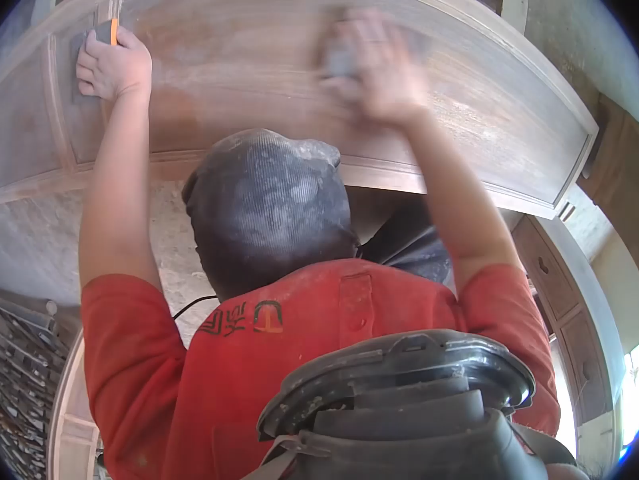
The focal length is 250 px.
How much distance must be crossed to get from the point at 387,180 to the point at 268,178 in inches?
9.93

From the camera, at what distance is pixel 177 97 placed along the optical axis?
0.248 metres

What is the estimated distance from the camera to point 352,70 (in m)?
0.245

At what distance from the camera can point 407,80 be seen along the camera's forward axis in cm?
25.0

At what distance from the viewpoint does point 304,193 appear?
0.204 meters

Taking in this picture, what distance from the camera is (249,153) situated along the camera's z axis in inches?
7.22

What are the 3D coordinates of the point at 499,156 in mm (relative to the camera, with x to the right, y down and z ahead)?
(357, -164, 367)

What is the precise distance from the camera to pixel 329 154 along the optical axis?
25.2 cm

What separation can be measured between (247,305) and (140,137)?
0.223 metres

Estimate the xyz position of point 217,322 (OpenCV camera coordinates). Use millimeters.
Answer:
(-85, 69, 183)

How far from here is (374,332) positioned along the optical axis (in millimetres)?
175

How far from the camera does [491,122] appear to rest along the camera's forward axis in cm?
31.6

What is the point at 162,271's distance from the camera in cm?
72.5

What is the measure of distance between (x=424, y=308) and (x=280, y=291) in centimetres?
12.1

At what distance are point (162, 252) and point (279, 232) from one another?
0.651 meters

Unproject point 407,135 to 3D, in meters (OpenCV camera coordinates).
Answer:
(0.116, -0.136, 0.287)
